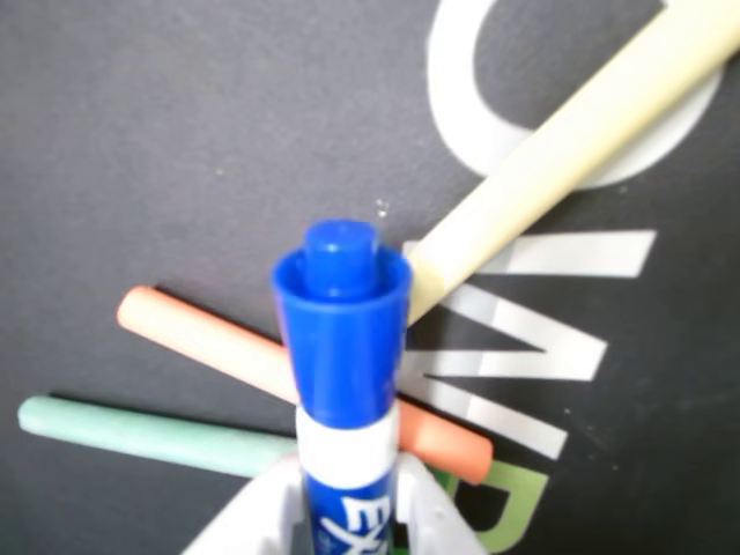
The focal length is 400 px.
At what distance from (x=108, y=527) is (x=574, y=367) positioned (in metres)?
0.154

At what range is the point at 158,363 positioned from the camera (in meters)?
0.097

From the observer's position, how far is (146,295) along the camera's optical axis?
0.266ft

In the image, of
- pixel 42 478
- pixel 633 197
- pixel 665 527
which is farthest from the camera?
pixel 42 478

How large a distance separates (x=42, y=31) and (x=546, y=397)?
0.376 ft

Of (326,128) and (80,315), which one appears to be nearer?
(326,128)

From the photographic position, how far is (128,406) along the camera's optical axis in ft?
0.346

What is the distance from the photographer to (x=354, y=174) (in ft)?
0.225

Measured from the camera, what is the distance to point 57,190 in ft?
0.271

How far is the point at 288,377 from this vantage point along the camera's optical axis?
0.263 ft

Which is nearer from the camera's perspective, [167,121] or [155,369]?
[167,121]

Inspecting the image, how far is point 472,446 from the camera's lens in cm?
7.9

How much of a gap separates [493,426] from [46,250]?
4.13 inches

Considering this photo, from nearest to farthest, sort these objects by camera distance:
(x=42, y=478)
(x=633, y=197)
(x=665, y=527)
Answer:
1. (x=633, y=197)
2. (x=665, y=527)
3. (x=42, y=478)

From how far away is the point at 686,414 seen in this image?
0.074 meters

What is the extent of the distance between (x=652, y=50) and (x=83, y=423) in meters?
0.134

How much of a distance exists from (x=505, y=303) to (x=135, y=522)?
136mm

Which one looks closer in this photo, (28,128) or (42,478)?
(28,128)

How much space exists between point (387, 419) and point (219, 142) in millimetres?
55

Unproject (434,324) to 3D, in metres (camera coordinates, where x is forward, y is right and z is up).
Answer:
(0.077, 0.013, -0.008)

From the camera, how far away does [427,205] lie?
6.8 centimetres

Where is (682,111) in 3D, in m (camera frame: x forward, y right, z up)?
(0.055, 0.044, 0.024)

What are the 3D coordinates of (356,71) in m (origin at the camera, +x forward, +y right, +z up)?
(0.062, -0.002, 0.033)
